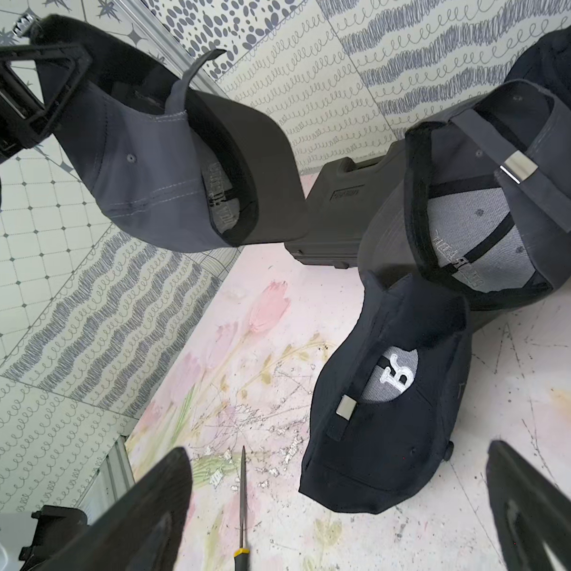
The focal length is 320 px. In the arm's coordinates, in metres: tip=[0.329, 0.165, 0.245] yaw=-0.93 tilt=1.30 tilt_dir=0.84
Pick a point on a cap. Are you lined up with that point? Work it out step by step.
Cap: at (390, 383)
Going straight down, the gripper lands at: (520, 551)
Error right in the image ≈ -0.081 m
Error up in the image ≈ 0.140 m
Image right, in the arm's axes = (cos(yaw), sin(yaw)) = (cos(-0.93), sin(-0.93)) = (0.598, -0.802)
Image up, in the arm's axes = (-sin(yaw), cos(yaw)) = (0.802, 0.598)
Move = error right · image right + error up · image up = -0.081 · (0.598, -0.802) + 0.140 · (0.802, 0.598) = (0.064, 0.149) m
Goal = tip + move = (0.329, 0.165) + (0.064, 0.149) = (0.393, 0.314) m
Length of the move = √(0.064² + 0.149²) = 0.162 m
Lined up (within 0.02 m)? 0.162 ≥ 0.02, so no
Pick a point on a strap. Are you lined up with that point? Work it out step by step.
Strap: at (517, 165)
Going straight down, the gripper lands at: (520, 551)
Error right in the image ≈ 0.104 m
Error up in the image ≈ 0.203 m
Image right, in the arm's axes = (cos(yaw), sin(yaw)) = (cos(-0.93), sin(-0.93)) = (0.598, -0.802)
Image up, in the arm's axes = (-sin(yaw), cos(yaw)) = (0.802, 0.598)
Move = error right · image right + error up · image up = 0.104 · (0.598, -0.802) + 0.203 · (0.802, 0.598) = (0.225, 0.038) m
Goal = tip + move = (0.329, 0.165) + (0.225, 0.038) = (0.554, 0.203) m
Length of the move = √(0.225² + 0.038²) = 0.228 m
Lined up (within 0.02 m)? 0.228 ≥ 0.02, so no
